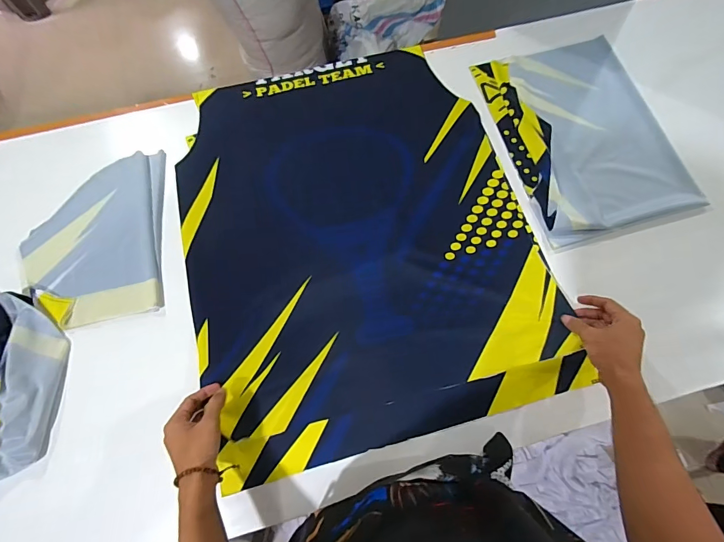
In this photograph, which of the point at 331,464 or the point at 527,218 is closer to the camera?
the point at 331,464

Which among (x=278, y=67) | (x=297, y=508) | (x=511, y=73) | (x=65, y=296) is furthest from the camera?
(x=278, y=67)

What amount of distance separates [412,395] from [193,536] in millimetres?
331

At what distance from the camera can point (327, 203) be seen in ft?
2.181

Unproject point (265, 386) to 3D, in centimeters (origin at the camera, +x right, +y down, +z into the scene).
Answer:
(-14.9, 17.9, 57.8)

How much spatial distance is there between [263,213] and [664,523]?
65.4cm

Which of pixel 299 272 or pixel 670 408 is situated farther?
pixel 670 408

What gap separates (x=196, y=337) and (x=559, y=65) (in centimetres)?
89.0

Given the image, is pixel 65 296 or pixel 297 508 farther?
pixel 65 296

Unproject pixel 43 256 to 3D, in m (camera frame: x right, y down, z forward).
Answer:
(-0.536, -0.025, 0.631)

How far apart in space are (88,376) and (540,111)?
927mm

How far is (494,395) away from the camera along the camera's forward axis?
1.919 ft

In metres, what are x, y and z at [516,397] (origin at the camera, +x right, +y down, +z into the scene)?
(0.239, 0.196, 0.578)

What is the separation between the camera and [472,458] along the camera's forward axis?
544 mm

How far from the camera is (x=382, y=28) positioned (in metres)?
1.420

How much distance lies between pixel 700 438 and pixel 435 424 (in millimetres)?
1320

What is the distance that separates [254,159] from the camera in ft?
2.250

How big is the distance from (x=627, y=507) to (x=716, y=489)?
3.899 feet

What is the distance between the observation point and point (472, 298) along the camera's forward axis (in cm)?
62.5

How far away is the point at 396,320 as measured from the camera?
2.024 feet

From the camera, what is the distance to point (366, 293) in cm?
62.5

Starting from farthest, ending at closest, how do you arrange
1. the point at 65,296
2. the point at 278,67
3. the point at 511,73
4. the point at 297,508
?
the point at 278,67, the point at 511,73, the point at 65,296, the point at 297,508

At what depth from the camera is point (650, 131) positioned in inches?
28.61
